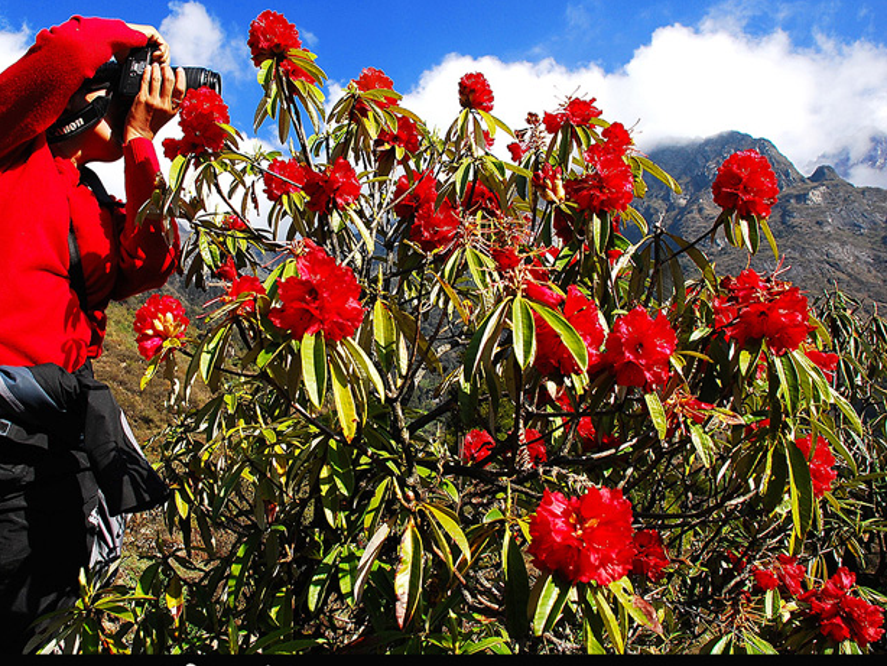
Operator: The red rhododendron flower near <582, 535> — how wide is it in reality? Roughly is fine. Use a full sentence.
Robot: The breadth of the red rhododendron flower near <582, 535> is about 11 cm.
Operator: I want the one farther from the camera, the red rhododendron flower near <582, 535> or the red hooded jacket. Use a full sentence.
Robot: Seen from the camera, of the red rhododendron flower near <582, 535> and the red hooded jacket the further one is the red hooded jacket.
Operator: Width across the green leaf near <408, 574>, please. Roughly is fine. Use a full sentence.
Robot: The real-world width of the green leaf near <408, 574> is close to 3 cm.
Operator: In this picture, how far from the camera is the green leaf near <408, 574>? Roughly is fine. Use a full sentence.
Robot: The green leaf near <408, 574> lies at roughly 75 cm from the camera.
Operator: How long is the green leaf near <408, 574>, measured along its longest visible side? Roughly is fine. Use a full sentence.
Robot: The estimated length of the green leaf near <408, 574> is 12 cm.
